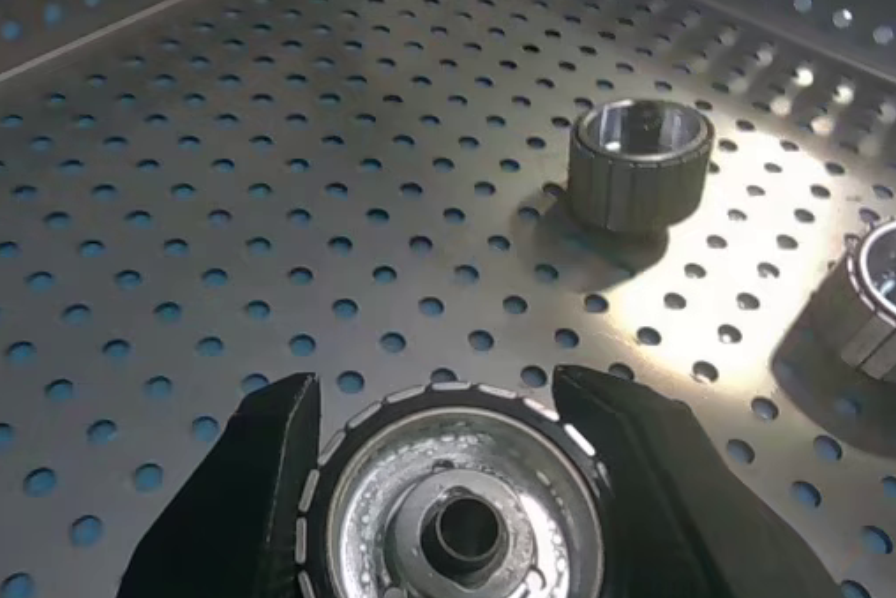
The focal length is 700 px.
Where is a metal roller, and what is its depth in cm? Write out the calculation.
Pixel: (637, 150)
Opposite edges: (571, 162), (706, 170)
Span in the image = √((706 - 571)² + (170 - 162)²) = 135 px
Actual span ≈ 3.4 cm
Depth = focal length · actual span / span in the image = 700 · 3.4 / 135 = 17.6 cm
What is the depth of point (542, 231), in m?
0.190
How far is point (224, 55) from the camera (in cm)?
22.8
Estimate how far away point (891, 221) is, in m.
0.165
